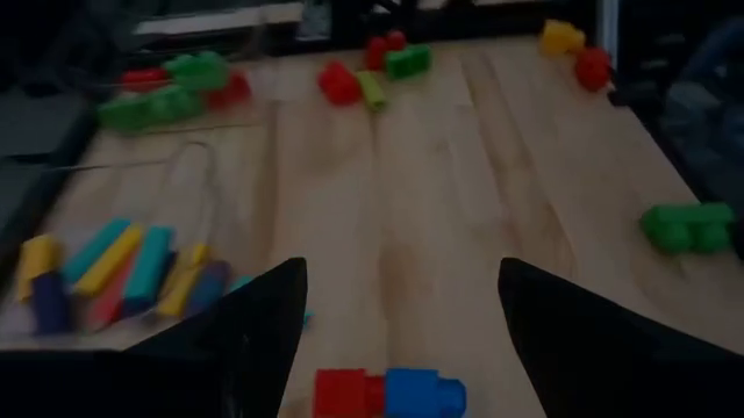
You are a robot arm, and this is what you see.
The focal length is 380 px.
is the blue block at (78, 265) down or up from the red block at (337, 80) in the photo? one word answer down
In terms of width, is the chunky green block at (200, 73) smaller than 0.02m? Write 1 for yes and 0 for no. 0
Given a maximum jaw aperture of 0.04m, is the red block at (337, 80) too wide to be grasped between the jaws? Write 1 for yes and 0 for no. 1
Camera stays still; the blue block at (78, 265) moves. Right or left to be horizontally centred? right
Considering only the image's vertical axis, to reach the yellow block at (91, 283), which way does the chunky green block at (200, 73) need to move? down
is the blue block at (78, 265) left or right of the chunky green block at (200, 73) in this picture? left
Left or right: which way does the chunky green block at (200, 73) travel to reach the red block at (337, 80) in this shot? right
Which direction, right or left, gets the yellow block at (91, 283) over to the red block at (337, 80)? right
